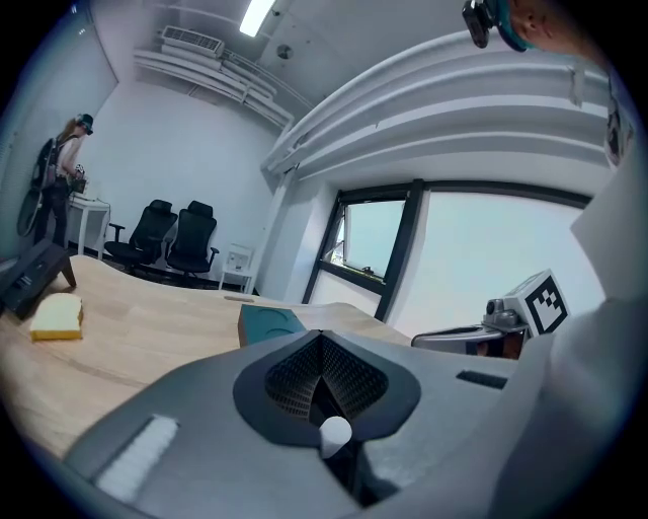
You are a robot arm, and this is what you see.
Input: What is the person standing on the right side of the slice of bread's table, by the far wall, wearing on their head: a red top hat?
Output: No, the person by the far wall is at the left of the photo and is wearing a dark cap, not a red top hat.
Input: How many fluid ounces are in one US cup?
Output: 8 fluid ounces
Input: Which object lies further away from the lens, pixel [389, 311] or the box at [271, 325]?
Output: Pixel [389, 311].
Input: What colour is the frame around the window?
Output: The window frame is black.
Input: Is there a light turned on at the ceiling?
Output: Yes, there is.
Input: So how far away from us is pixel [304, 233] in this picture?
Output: Depth: 1.63m.
